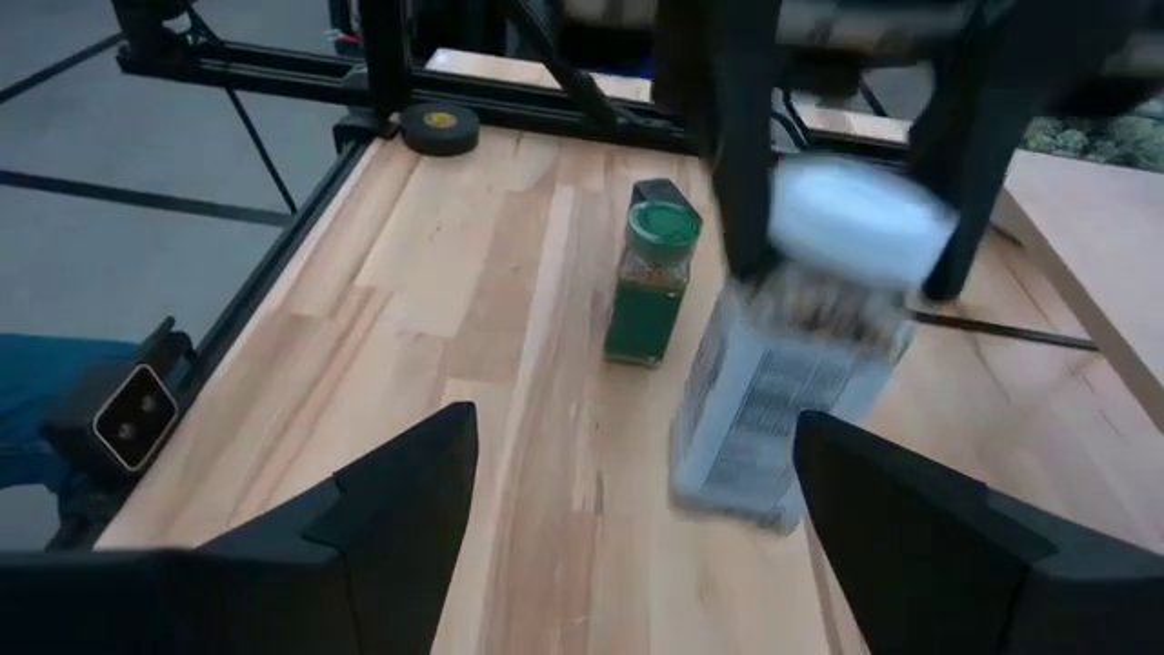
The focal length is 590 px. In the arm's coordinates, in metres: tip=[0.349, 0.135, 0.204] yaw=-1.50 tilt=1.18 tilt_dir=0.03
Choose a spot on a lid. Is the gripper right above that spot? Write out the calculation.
Lid: pixel (859, 221)
Where the gripper would land: below the image
Offset right in the image ≈ 0.050 m
Offset up in the image ≈ 0.046 m
Image right, in the arm's axes = (cos(yaw), sin(yaw)) = (cos(-1.50), sin(-1.50)) = (0.071, -0.997)
Image up, in the arm's axes = (-sin(yaw), cos(yaw)) = (0.997, 0.071)
Move = offset right × image right + offset up × image up = 0.050 × (0.071, -0.997) + 0.046 × (0.997, 0.071) = (0.049, -0.047) m
Target = tip + move = (0.349, 0.135) + (0.049, -0.047) = (0.398, 0.088) m
Length of the move = √(0.049² + (-0.047)²) = 0.068 m
Lined up (within 0.02 m)? 0.068 ≥ 0.02, so no
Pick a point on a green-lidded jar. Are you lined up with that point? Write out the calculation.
Green-lidded jar: pixel (664, 224)
Where the gripper would land: below the image
Offset right in the image ≈ 0.046 m
Offset up in the image ≈ 0.228 m
Image right, in the arm's axes = (cos(yaw), sin(yaw)) = (cos(-1.50), sin(-1.50)) = (0.071, -0.997)
Image up, in the arm's axes = (-sin(yaw), cos(yaw)) = (0.997, 0.071)
Move = offset right × image right + offset up × image up = 0.046 × (0.071, -0.997) + 0.228 × (0.997, 0.071) = (0.231, -0.030) m
Target = tip + move = (0.349, 0.135) + (0.231, -0.030) = (0.580, 0.105) m
Length of the move = √(0.231² + (-0.030)²) = 0.233 m
Lined up (within 0.02 m)? 0.233 ≥ 0.02, so no
